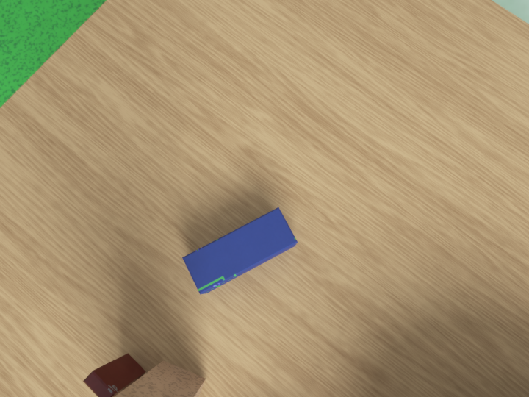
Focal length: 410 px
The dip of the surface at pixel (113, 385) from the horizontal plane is 90 deg.
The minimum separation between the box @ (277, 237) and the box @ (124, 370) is 0.062 m.
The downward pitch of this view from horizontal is 78 deg.
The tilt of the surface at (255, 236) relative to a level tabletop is 0 deg.
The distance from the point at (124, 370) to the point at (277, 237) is 0.120 m.
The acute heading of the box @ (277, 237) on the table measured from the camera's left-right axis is 28 deg.
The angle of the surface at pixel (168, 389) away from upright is 0 deg.
